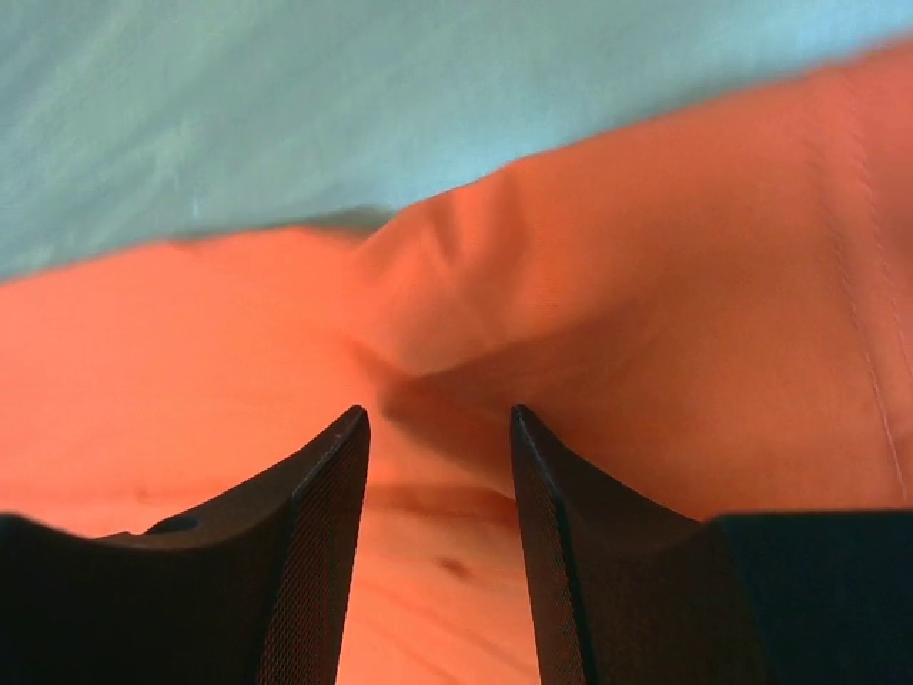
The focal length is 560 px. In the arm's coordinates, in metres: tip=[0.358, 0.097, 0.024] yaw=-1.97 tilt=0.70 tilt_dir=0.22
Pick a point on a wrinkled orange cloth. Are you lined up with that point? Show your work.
Wrinkled orange cloth: at (682, 281)
Where the gripper would land if it went straight down: (438, 418)
Offset right in the picture ≈ 0.056 m
Offset up in the picture ≈ 0.041 m
Picture right, in the arm's axes = (cos(yaw), sin(yaw)) = (cos(-1.97), sin(-1.97)) = (-0.389, -0.921)
Picture up, in the arm's axes = (-sin(yaw), cos(yaw)) = (0.921, -0.389)
Move = offset right × picture right + offset up × picture up = 0.056 × (-0.389, -0.921) + 0.041 × (0.921, -0.389) = (0.016, -0.068) m
Target = tip + move = (0.358, 0.097) + (0.016, -0.068) = (0.374, 0.029) m
Length of the move = √(0.016² + (-0.068)²) = 0.070 m
Lined up (within 0.02 m)? 0.070 ≥ 0.02, so no
